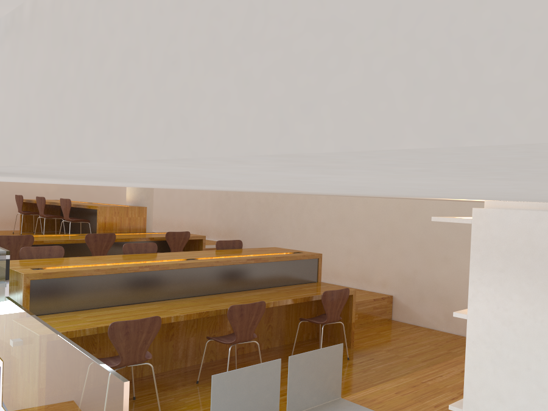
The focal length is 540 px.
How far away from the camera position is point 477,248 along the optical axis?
6.04 feet

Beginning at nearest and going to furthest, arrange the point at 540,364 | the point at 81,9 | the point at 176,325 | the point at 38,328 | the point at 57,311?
the point at 81,9
the point at 540,364
the point at 38,328
the point at 57,311
the point at 176,325

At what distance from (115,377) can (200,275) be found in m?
2.64

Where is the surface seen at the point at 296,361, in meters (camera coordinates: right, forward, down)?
(0.12, 2.96, 0.86)

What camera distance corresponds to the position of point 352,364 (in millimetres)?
5014

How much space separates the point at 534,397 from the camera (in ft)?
5.57

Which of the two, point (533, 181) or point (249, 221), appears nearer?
point (533, 181)

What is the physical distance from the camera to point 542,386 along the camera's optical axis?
1680 mm

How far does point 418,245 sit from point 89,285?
4113 mm

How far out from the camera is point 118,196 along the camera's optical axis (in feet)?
38.2

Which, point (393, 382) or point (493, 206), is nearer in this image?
point (493, 206)

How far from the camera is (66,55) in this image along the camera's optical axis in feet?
0.92

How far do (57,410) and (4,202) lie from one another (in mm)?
8333

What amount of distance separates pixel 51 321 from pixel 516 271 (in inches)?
122

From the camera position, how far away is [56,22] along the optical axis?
0.29 metres

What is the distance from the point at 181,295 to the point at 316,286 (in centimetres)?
156

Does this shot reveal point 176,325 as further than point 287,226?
No

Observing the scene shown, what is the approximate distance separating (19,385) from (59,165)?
11.8 feet

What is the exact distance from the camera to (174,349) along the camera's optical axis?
4642 mm

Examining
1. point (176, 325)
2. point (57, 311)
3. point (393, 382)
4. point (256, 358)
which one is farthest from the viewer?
point (256, 358)

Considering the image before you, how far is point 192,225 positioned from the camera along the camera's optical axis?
10.2 meters

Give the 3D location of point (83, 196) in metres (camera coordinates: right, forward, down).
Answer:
(-3.95, 11.10, -0.19)

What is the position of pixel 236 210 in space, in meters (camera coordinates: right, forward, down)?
(-0.64, 9.27, 0.09)
